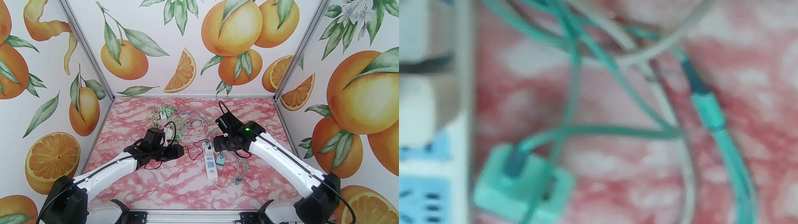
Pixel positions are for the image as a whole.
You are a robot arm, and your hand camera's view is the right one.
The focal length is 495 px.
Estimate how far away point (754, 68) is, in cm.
26.5
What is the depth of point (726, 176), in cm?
26.8
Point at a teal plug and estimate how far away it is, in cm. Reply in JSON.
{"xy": [522, 186], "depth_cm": 23.7}
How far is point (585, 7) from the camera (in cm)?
25.5
